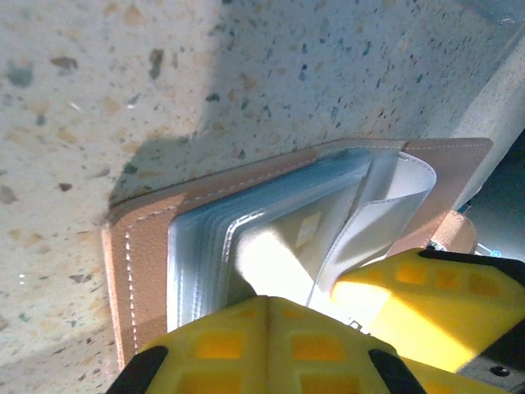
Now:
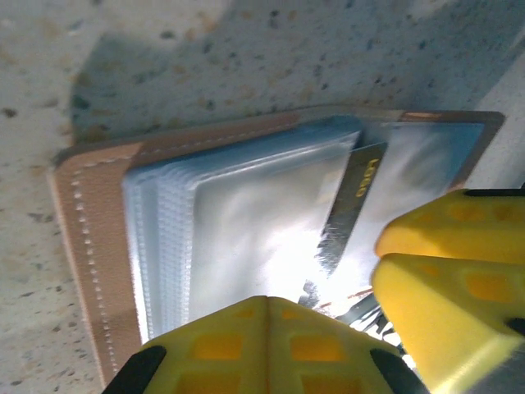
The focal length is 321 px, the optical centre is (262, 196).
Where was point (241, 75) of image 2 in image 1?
[271, 124]
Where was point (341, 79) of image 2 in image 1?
[352, 116]
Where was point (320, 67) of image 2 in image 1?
[336, 109]
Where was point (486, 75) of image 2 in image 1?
[466, 97]
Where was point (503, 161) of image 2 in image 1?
hidden
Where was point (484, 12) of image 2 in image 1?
[469, 46]
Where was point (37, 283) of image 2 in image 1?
[70, 339]
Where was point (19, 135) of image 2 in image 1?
[70, 205]
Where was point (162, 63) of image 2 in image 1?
[204, 123]
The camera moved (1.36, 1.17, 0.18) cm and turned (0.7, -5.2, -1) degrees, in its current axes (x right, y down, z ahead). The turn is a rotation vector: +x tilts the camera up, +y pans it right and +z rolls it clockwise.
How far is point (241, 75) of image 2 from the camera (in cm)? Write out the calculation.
Same point in image 1: (271, 124)
Lens distortion: small
With the camera's turn undone = (271, 124) rotated by (-0.7, 5.2, 1) degrees = (301, 128)
Parallax in x = 301 - 241 = 60 px
Pixels from centre = 301 - 262 = 39 px
Depth = (focal length * move right - pixels from centre * move ahead) / parallax = (321 * 1.36 - 39 * 0.18) / 60 = (436.56 - 7.02) / 60 = 429.54 / 60 = 7.2 cm
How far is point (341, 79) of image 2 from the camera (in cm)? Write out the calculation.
Same point in image 1: (352, 116)
Lens distortion: small
With the camera's turn undone = (352, 116) rotated by (-0.7, 5.2, 1) degrees = (385, 120)
Parallax in x = 385 - 341 = 44 px
Pixels from centre = 385 - 262 = 123 px
Depth = (focal length * move right - pixels from centre * move ahead) / parallax = (321 * 1.36 - 123 * 0.18) / 44 = (436.56 - 22.14) / 44 = 414.42 / 44 = 9.4 cm
